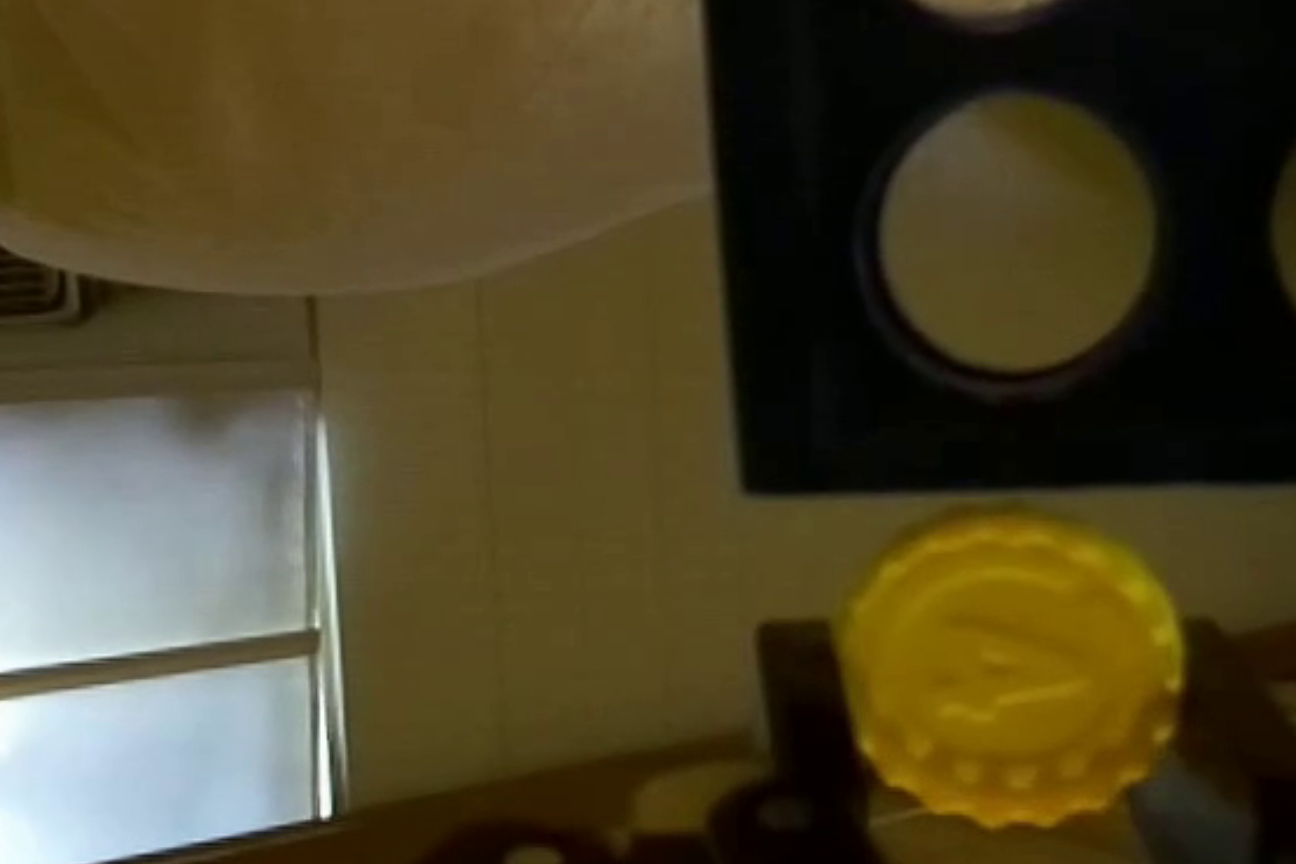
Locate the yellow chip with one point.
(1007, 666)
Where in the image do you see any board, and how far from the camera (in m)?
(1220, 80), 0.140 metres
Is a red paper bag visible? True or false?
false
